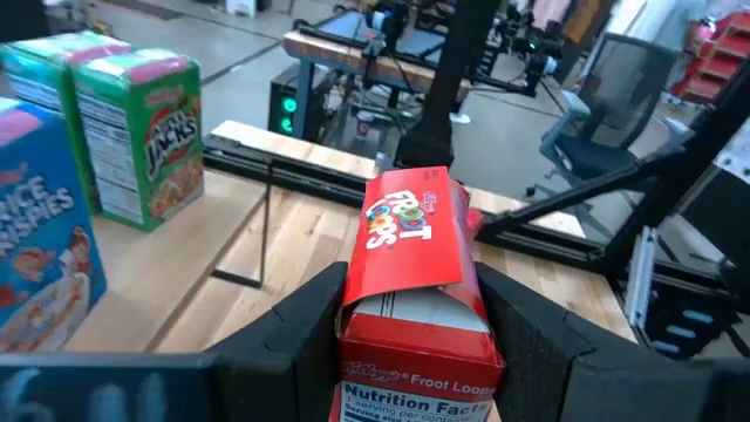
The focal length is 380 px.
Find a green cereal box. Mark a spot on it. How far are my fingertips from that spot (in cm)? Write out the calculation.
Where the fingertips would meet: at (412, 280), depth ≈ 11.0 cm
Green cereal box: at (138, 86), depth ≈ 24.4 cm
Ahead = object depth − fingertip depth = 24.4 − 11.0 = 13.4 cm
Right of the fingertips ≈ -16.5 cm
Down from the fingertips ≈ -10.2 cm
Total distance = √(ahead² + right² + down²) = √(13.4² + (-16.5)² + (-10.2)²) = 23.6 cm
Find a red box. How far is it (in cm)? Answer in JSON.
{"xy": [423, 365], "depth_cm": 7.9}
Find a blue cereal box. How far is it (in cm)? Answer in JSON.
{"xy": [53, 285], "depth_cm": 20.0}
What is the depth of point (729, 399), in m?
0.036
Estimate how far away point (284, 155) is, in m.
0.738
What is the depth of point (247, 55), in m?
3.841
